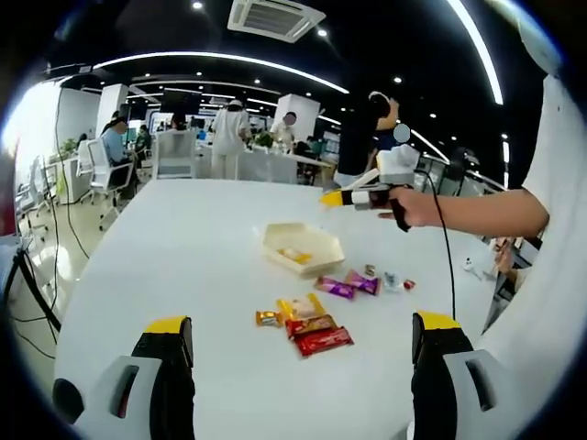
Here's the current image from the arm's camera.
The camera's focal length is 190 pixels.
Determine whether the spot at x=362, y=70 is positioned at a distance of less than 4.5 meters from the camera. yes
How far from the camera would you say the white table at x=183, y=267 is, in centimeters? 34.0 centimeters
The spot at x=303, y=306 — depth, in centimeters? 30.6 centimeters
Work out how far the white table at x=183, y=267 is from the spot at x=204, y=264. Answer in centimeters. 4.5 centimeters
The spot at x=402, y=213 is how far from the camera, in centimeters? 33.7 centimeters
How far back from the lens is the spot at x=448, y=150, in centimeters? 448.6 centimeters
